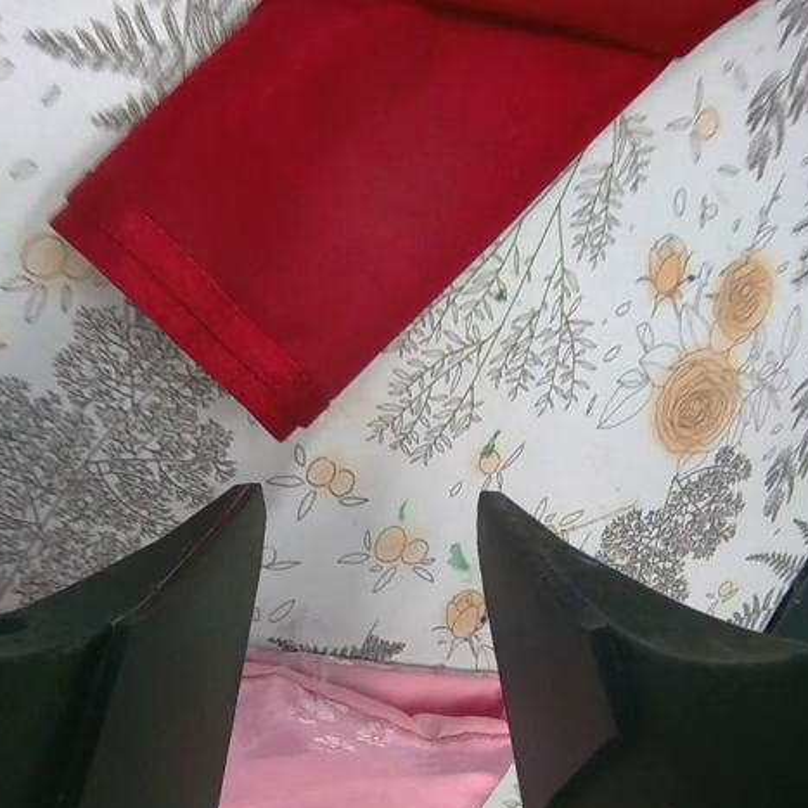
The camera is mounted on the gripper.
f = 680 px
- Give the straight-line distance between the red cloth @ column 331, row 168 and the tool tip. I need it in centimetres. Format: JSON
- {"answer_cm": 8.4}
